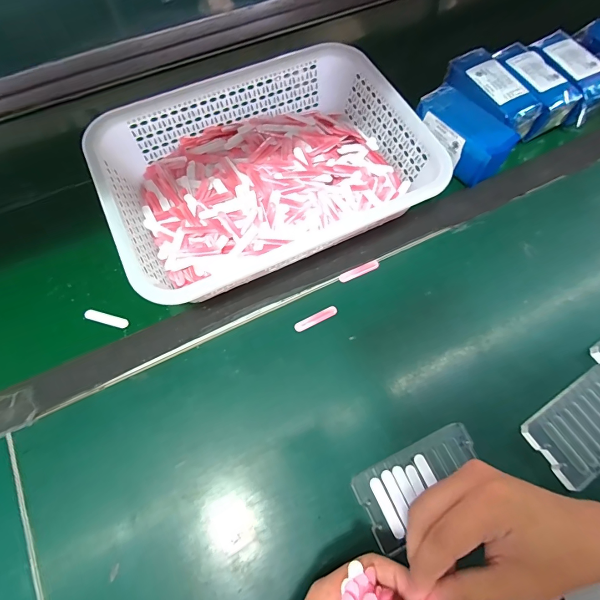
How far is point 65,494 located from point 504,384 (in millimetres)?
443

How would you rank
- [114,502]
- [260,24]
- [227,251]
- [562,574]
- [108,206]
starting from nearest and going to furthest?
[562,574] < [114,502] < [108,206] < [227,251] < [260,24]

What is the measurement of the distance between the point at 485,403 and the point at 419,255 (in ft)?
0.575

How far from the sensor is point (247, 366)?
384mm

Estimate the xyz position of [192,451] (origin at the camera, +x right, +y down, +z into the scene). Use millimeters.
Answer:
(-104, 148, 355)

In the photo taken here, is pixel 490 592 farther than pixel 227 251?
No

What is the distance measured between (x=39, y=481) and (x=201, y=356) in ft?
0.603

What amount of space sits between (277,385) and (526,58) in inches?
21.89

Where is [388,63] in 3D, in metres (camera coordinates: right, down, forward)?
(0.306, -0.812, 1.258)

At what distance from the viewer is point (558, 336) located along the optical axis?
16.01 inches

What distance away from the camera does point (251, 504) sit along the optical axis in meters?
0.341

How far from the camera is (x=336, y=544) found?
0.329 meters

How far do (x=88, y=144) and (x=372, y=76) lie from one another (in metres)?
0.346

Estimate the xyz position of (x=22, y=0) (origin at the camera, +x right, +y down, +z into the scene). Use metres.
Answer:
(-1.092, -1.180, 1.440)

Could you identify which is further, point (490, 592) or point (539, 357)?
point (539, 357)

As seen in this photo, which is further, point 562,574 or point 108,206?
point 108,206

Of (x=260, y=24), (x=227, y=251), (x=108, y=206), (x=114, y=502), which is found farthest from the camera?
(x=260, y=24)

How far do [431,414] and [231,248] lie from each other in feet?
0.942

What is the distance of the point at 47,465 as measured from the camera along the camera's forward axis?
349 millimetres

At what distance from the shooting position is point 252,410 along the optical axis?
371 mm

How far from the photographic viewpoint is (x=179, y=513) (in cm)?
33.6

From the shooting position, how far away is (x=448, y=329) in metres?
0.405

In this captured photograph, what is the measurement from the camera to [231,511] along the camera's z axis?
1.113 feet
